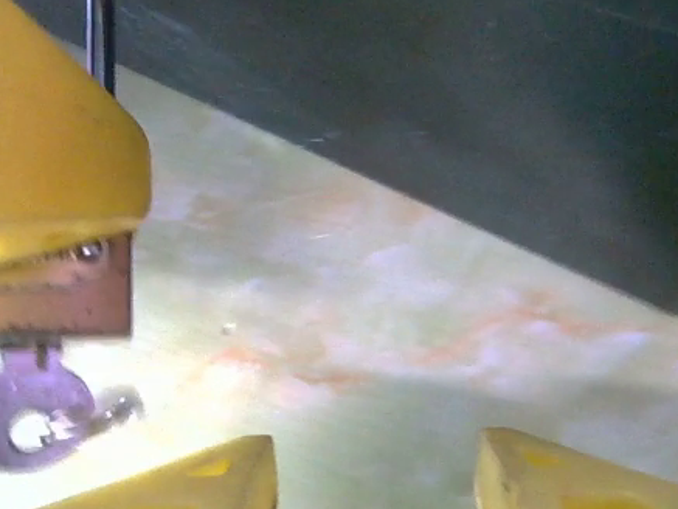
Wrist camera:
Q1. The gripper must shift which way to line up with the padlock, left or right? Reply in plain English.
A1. Left!

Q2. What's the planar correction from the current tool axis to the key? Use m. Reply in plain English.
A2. Move 0.051m left and 0.011m up to align with the key.

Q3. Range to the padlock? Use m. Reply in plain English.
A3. That's 0.078m.

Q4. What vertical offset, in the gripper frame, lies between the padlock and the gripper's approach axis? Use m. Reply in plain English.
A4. 0.031m up.

